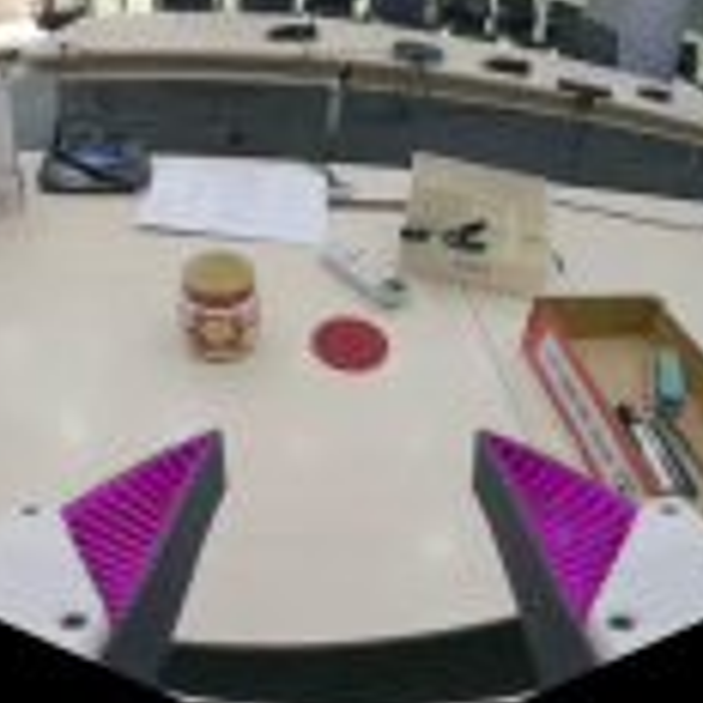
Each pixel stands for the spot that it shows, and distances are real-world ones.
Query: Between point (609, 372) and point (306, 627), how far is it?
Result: 484mm.
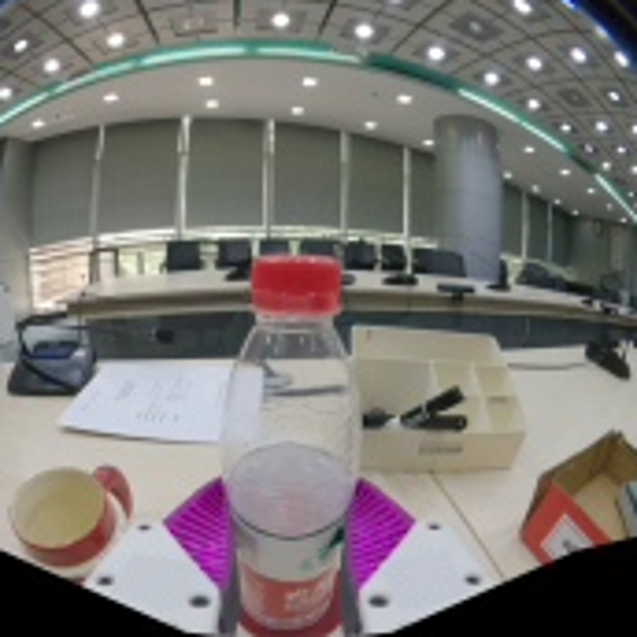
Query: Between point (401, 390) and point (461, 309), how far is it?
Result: 1633mm.
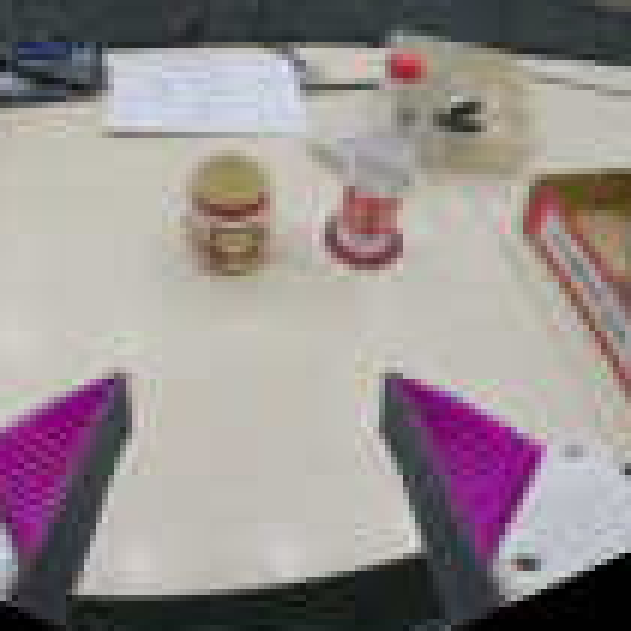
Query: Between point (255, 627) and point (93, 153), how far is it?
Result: 1095mm.
